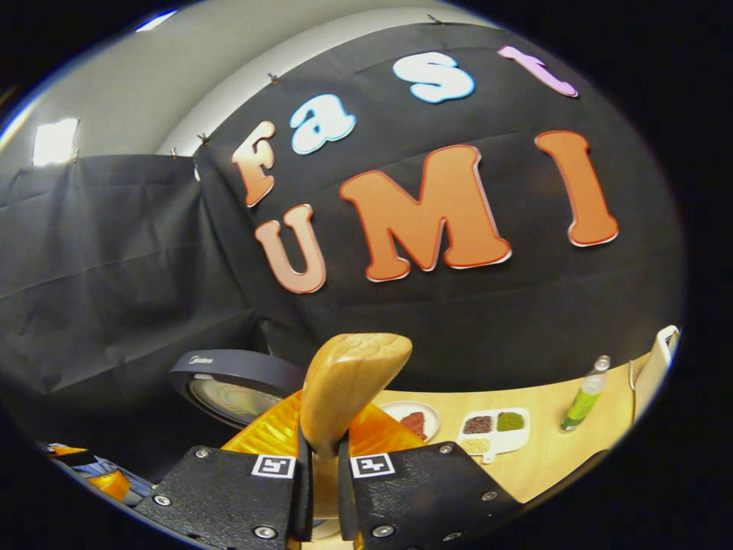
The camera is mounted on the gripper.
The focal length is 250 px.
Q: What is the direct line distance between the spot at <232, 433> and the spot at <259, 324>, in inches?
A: 26.6 in.
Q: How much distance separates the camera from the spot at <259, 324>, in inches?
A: 37.2 in.
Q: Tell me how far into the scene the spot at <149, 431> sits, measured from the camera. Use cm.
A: 44.3 cm.
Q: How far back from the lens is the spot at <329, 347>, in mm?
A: 86 mm.
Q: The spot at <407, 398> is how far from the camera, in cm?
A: 61.7 cm.
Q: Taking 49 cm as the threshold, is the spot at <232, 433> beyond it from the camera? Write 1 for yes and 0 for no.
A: 1
